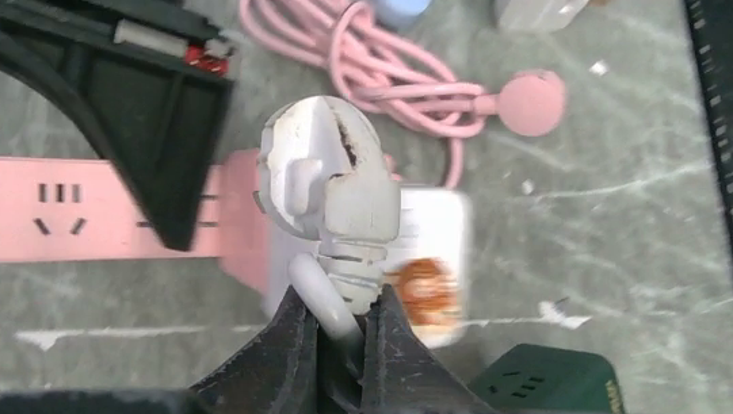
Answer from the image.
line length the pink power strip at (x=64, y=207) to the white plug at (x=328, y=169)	6.9 inches
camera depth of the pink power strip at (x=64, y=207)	9.9 inches
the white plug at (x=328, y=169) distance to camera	4.9 inches
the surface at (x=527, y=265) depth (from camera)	14.1 inches
